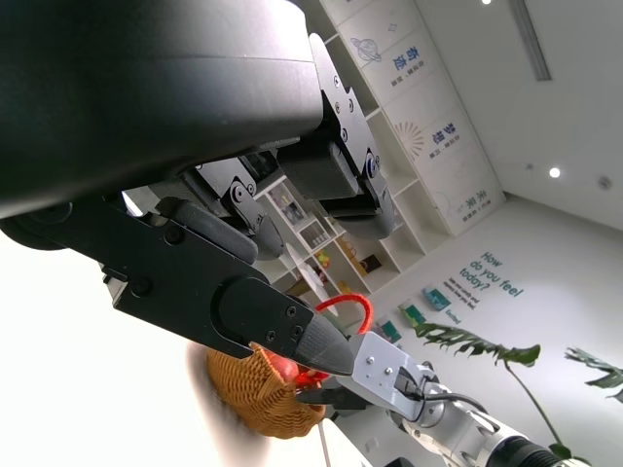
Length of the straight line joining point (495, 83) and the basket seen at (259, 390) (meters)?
The distance is about 3.301 m.
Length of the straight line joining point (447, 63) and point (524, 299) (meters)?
The distance is about 2.140 m.
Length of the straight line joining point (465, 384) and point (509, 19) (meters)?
The distance is about 2.558 m.
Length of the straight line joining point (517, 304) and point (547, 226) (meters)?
The distance is about 0.870 m.
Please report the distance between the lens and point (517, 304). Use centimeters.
Roughly 302.2 cm from the viewpoint.
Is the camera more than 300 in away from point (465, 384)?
No.
